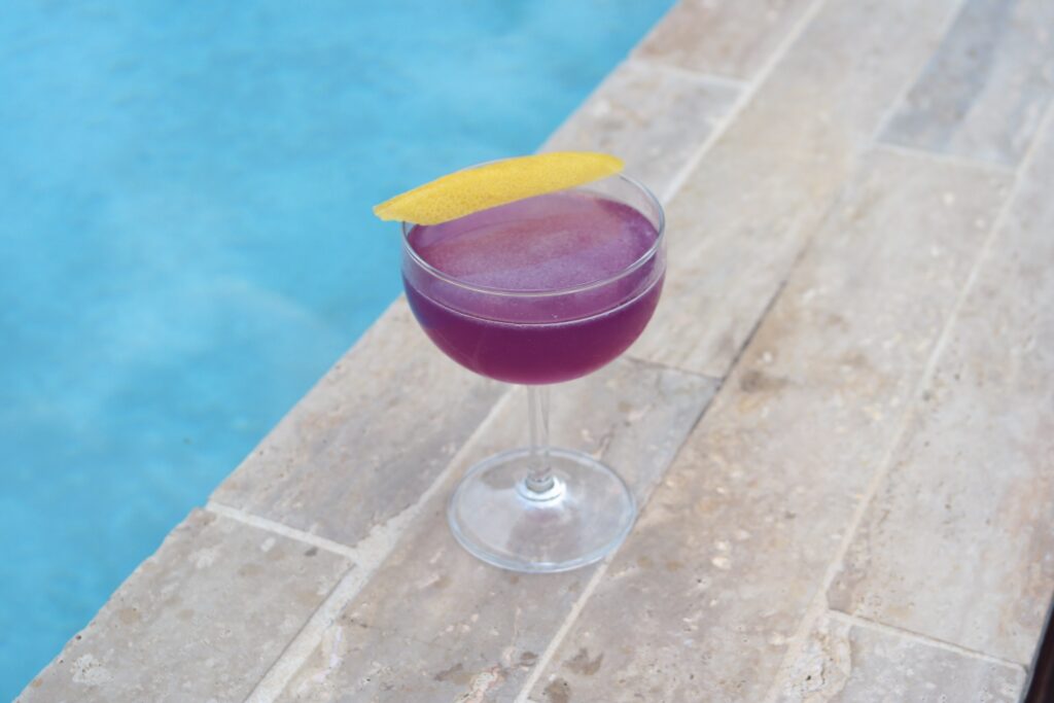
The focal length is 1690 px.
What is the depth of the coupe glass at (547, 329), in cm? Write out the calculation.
Endpoints: (542, 194), (542, 574)
Actual size ~ 15.5 cm
Apparent size = 574 - 194 = 380 px
Depth = focal length * actual size / apparent size = 1690 * 15.5 / 380 = 68.9 cm
